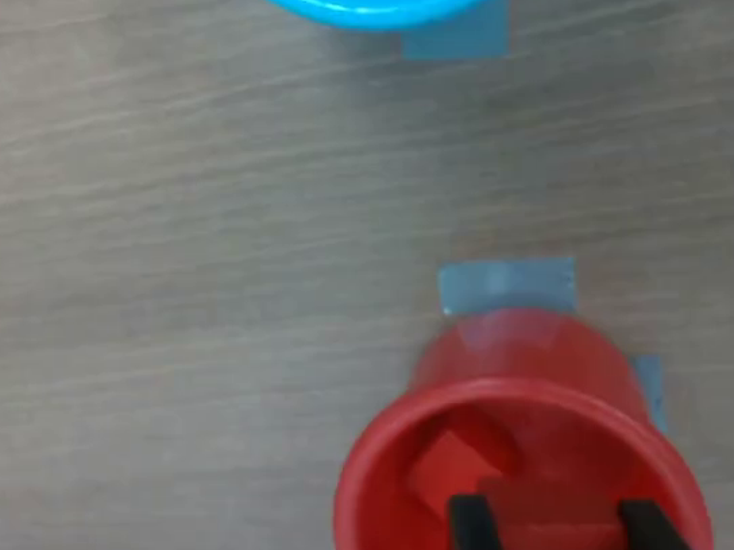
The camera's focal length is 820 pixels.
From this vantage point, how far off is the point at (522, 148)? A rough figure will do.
10 inches
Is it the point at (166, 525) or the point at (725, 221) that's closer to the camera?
the point at (725, 221)
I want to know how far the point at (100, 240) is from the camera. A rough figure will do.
12 inches
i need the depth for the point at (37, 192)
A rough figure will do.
12 inches
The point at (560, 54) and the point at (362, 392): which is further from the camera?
the point at (362, 392)
